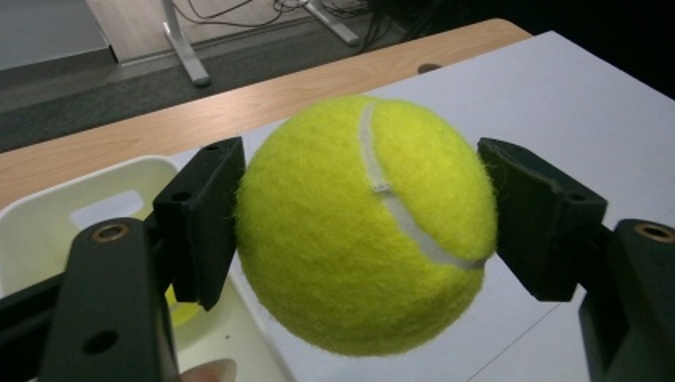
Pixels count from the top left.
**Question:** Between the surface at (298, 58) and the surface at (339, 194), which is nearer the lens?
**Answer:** Between the surface at (339, 194) and the surface at (298, 58), the one closer to the camera is the surface at (339, 194).

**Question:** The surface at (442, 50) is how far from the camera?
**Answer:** The camera is separated from the surface at (442, 50) by 56 centimeters.

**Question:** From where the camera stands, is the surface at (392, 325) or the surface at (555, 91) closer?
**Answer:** Checking the surface at (392, 325) against the surface at (555, 91), the one with less depth is the surface at (392, 325).

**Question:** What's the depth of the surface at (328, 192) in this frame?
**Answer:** The distance from the camera to the surface at (328, 192) is 7 centimeters.

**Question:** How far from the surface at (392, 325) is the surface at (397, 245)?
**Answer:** The Euclidean distance from the surface at (397, 245) to the surface at (392, 325) measures 2 centimeters.

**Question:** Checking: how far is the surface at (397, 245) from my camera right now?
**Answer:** From where the picture was taken, the surface at (397, 245) is about 7 centimeters away.

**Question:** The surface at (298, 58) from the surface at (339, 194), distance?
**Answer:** The distance of the surface at (298, 58) from the surface at (339, 194) is about 177 centimeters.

